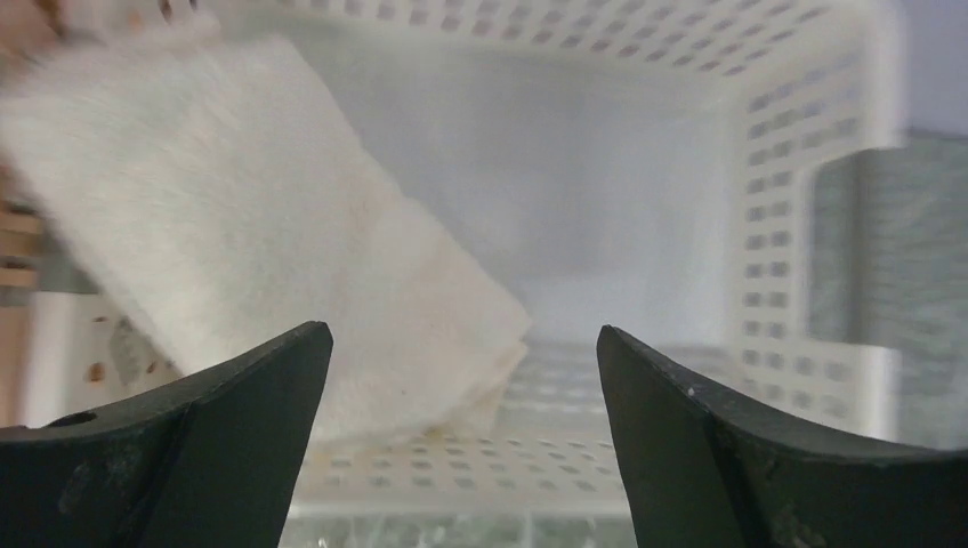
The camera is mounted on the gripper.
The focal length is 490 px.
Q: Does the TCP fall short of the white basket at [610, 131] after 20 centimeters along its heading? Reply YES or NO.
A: NO
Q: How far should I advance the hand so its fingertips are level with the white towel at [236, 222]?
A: 21 millimeters
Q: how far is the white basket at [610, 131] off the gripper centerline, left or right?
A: 72 millimeters right
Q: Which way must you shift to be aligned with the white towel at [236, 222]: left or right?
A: left
